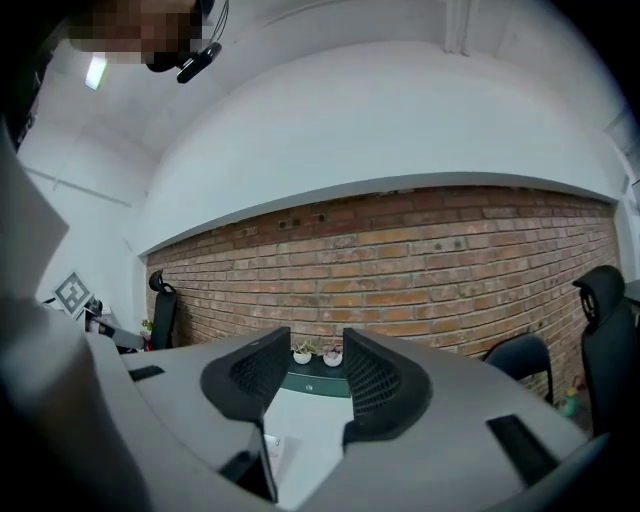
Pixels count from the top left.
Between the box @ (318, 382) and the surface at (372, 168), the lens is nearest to the box @ (318, 382).
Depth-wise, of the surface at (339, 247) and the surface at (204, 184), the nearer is the surface at (339, 247).
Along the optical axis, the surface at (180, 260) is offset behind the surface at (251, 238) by twenty-six centimetres.
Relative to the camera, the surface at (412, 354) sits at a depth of six centimetres.
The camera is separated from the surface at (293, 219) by sixty-nine centimetres.
